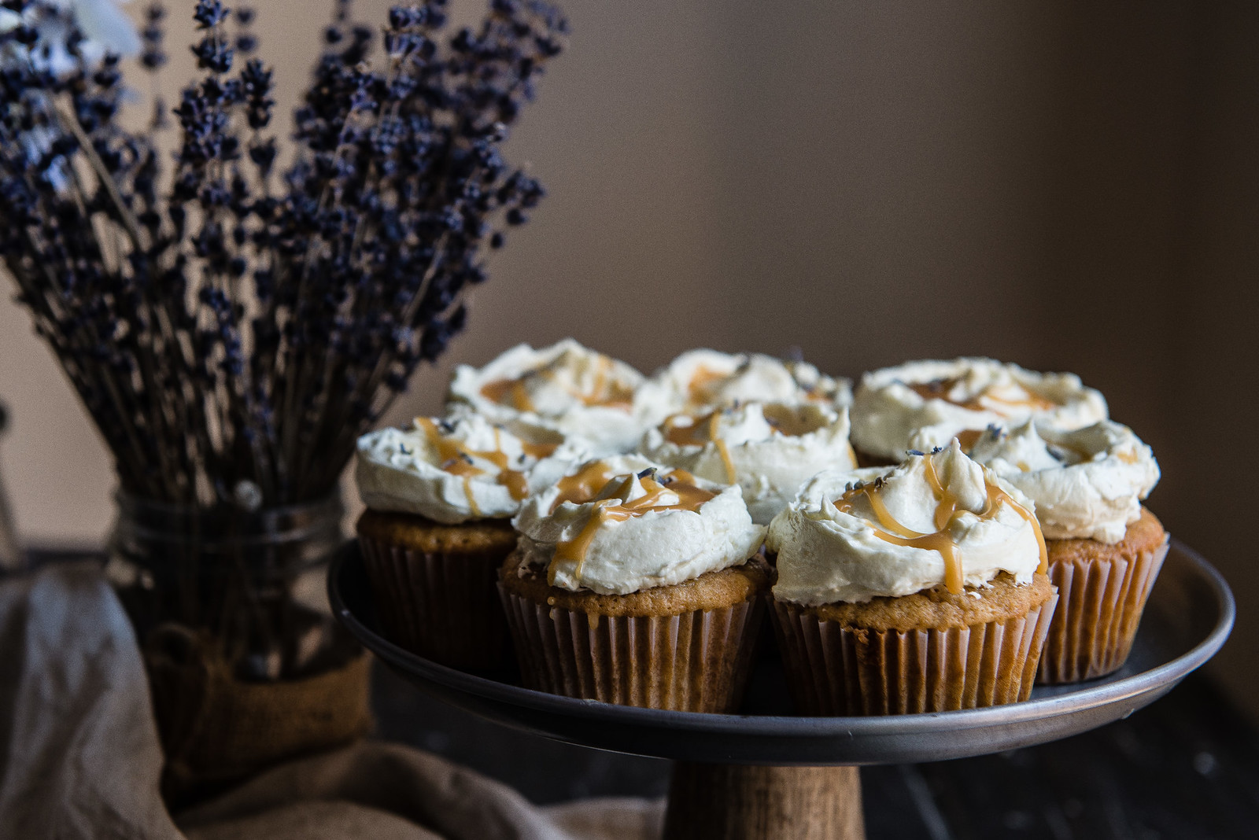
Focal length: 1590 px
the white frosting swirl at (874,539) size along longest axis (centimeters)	7
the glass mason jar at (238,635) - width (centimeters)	9
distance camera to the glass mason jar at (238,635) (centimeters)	55
